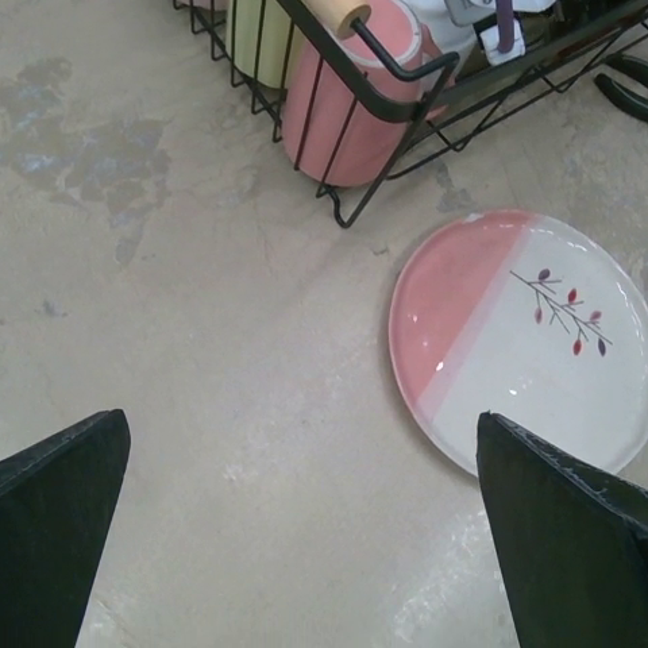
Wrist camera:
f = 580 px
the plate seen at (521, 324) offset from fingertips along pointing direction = 20cm.
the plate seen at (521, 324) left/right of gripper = Right.
